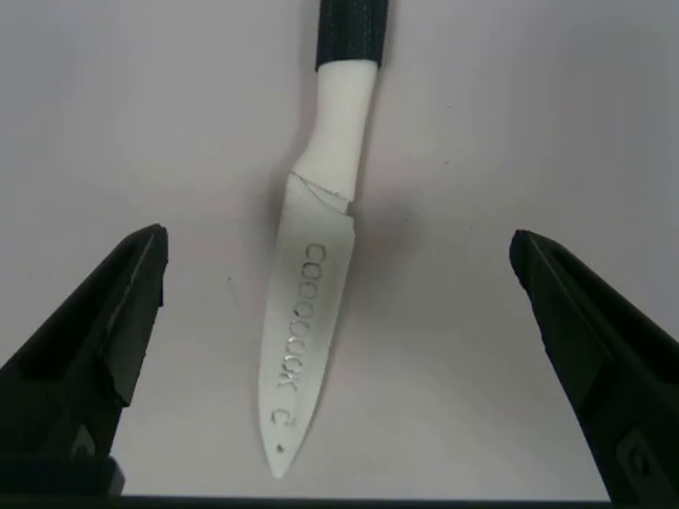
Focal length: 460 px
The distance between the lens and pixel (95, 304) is 8.6 centimetres.
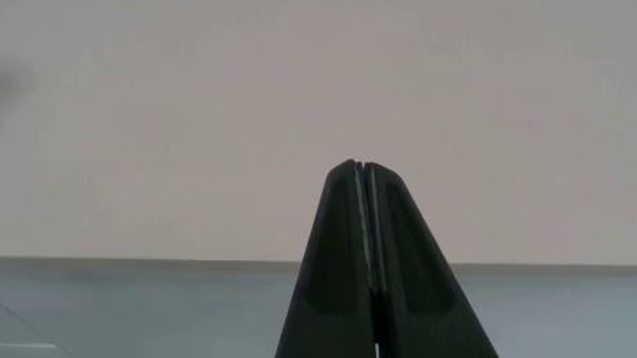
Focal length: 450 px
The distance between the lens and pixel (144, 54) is 57.7 centimetres.
